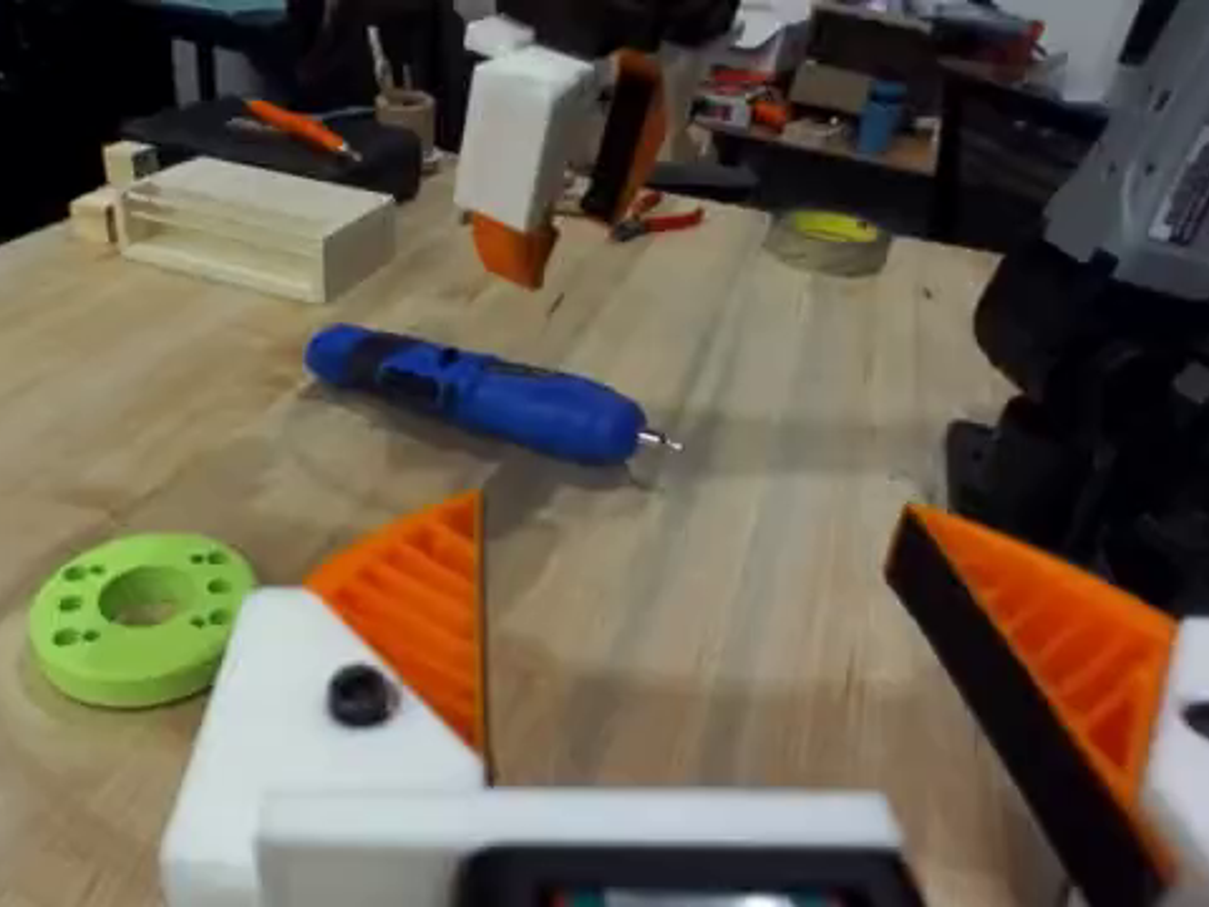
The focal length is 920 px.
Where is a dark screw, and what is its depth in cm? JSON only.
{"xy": [363, 694], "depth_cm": 15.6}
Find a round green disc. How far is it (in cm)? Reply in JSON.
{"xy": [134, 608], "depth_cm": 38.9}
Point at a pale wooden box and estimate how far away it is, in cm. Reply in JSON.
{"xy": [258, 228], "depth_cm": 67.3}
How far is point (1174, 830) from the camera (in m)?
0.100
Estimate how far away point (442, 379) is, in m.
0.517
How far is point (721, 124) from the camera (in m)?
2.182
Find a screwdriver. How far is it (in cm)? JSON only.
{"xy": [560, 414], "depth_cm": 49.3}
